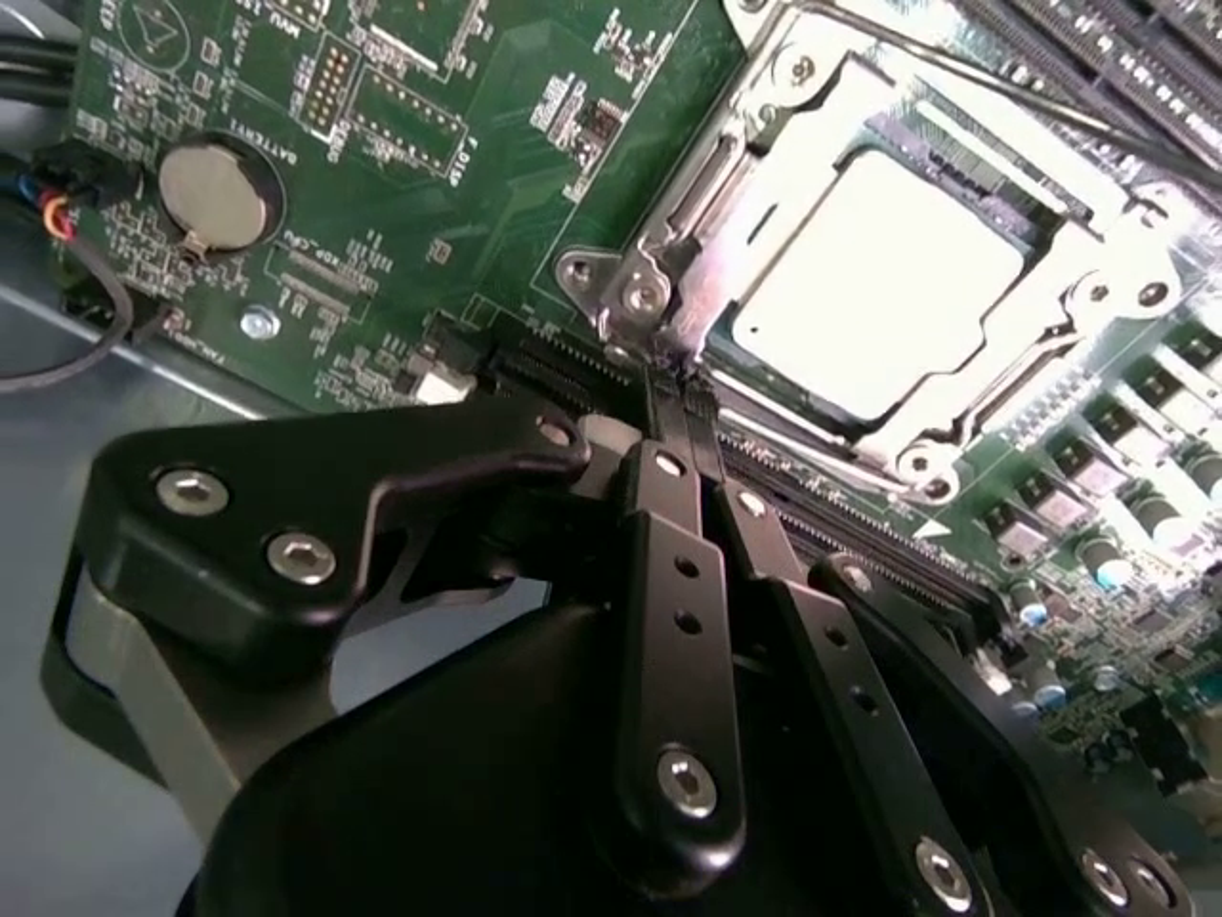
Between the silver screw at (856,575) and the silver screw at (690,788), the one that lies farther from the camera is the silver screw at (856,575).
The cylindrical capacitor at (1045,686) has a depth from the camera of 195 millimeters.
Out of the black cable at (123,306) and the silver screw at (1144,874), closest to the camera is the silver screw.
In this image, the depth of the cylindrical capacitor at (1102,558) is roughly 172 millimeters.
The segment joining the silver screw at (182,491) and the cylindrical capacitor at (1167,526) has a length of 187 millimeters.
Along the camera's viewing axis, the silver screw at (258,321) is 159 millimeters out.
